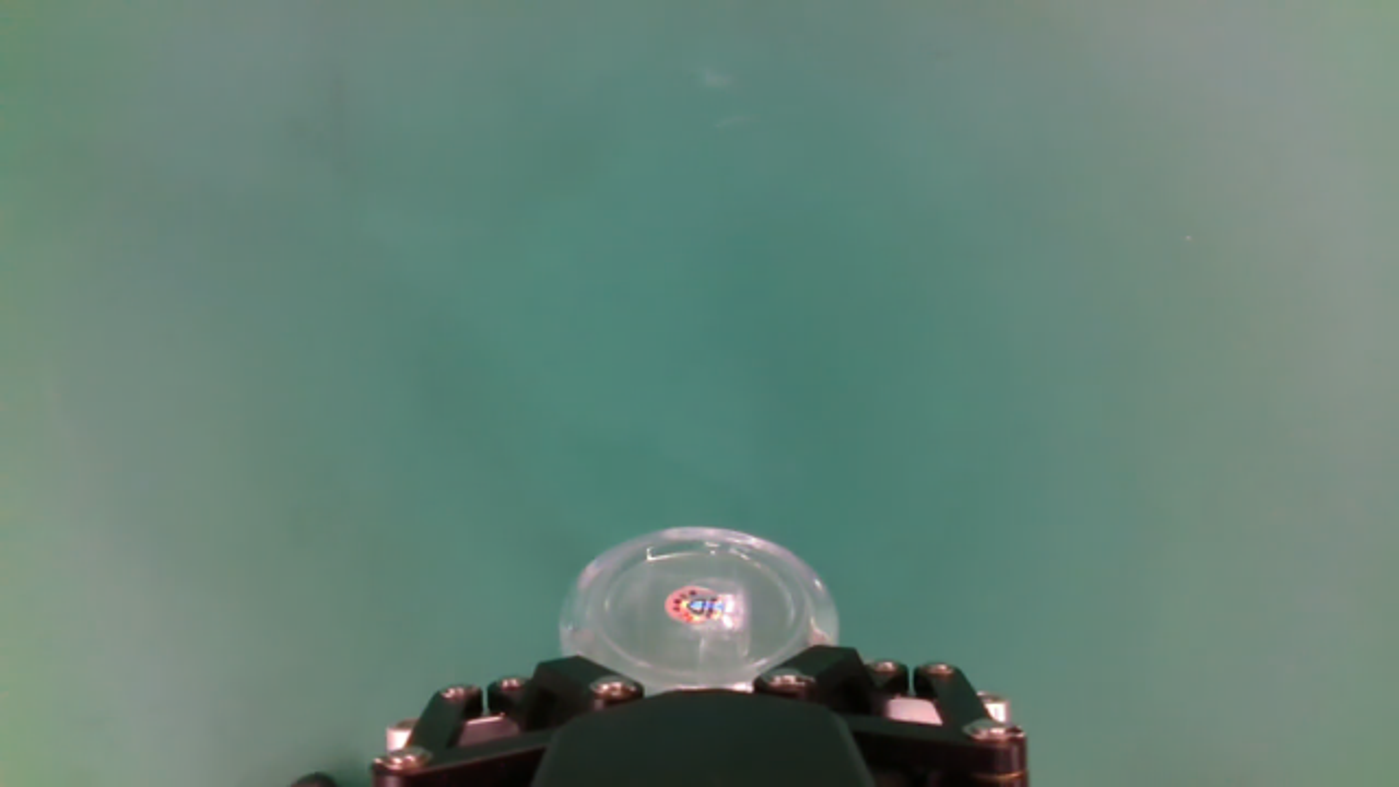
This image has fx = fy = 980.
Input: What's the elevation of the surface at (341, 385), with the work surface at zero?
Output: 0.0 centimetres
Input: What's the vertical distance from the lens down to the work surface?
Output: 38.9 centimetres
